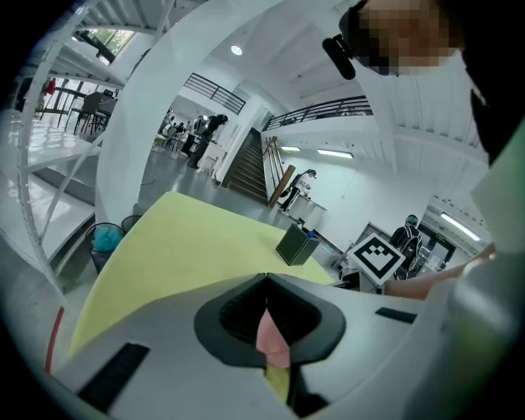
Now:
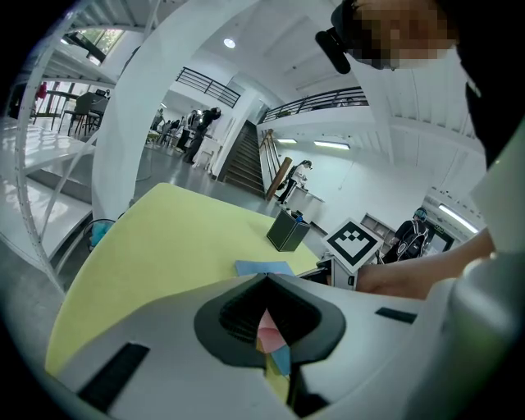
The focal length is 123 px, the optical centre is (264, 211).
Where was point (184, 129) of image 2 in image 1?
[190, 133]
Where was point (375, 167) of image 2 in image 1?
[378, 176]
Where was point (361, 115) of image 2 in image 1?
[365, 124]
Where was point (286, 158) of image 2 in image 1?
[290, 166]
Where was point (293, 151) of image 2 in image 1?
[296, 158]
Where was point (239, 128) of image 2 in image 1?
[244, 135]
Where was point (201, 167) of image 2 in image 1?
[205, 172]
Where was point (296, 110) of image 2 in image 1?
[300, 118]
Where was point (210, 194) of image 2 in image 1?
[214, 201]
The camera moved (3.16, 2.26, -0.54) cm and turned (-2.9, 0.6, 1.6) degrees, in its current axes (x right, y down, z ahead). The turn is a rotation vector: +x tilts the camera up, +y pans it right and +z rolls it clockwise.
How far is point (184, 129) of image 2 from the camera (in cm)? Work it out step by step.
In image 1: (190, 133)
Lens distortion: too large to triangulate
Depth ≈ 301.9 cm
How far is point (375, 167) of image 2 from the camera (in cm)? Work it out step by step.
In image 1: (378, 176)
Lens distortion: too large to triangulate
Depth ≈ 242.2 cm
